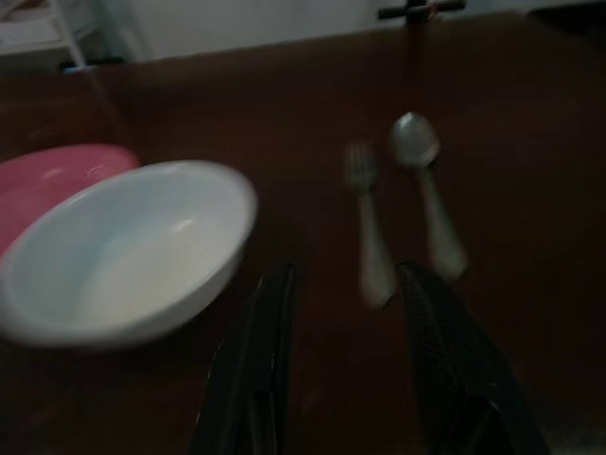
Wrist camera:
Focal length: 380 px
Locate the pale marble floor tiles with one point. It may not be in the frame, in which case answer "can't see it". can't see it
For the fork at (369, 228) and the surface at (29, 317), how much farther from the camera is the first (cm)? Answer in a sentence. It may not be in the frame, in which case answer "can't see it". Along the depth axis, the fork at (369, 228) lies beyond the surface at (29, 317) by 7.8 centimeters.
i need the depth for the surface at (106, 249)
(in cm) Tell me briefly. The surface at (106, 249) is at a depth of 26.7 centimeters.
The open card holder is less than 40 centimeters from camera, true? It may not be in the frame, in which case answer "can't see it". can't see it
